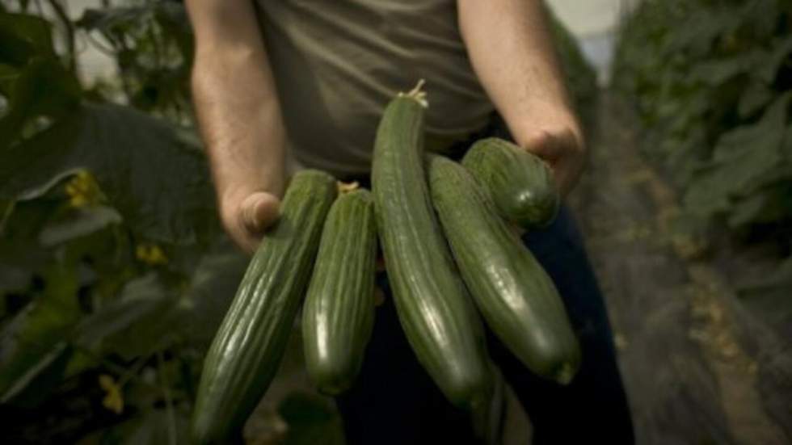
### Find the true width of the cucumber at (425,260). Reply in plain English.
roughly 0.050 m

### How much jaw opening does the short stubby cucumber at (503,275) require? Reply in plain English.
About 0.055 m, judging by the image.

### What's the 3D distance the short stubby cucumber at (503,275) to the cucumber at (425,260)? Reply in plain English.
My estimate is 0.071 m.

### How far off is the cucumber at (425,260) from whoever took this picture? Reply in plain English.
Depth: 1.003 m.

